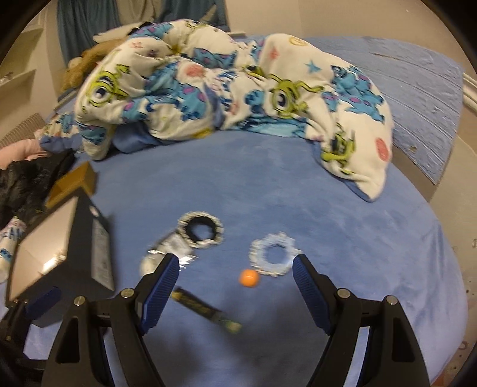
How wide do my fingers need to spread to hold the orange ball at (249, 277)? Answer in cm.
I'd estimate 2.6cm.
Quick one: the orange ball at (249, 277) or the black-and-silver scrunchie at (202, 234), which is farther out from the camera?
I think the black-and-silver scrunchie.
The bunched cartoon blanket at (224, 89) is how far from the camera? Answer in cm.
Roughly 53.6cm.
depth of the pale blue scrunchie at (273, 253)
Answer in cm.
Maybe 25.4cm.
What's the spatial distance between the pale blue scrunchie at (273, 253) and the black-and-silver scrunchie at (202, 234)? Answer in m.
Estimated: 0.120m.
